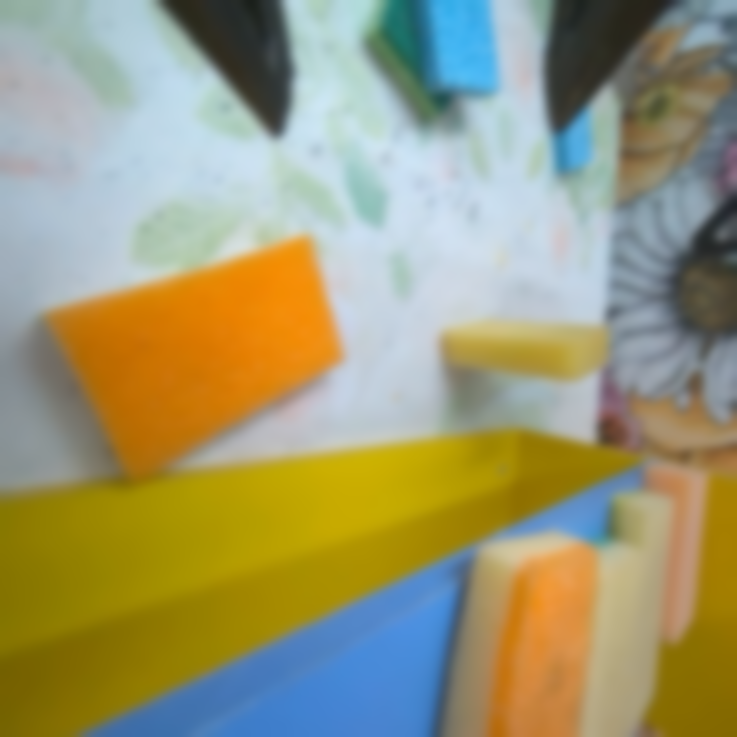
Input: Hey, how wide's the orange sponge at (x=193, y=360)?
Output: About 6.8 cm.
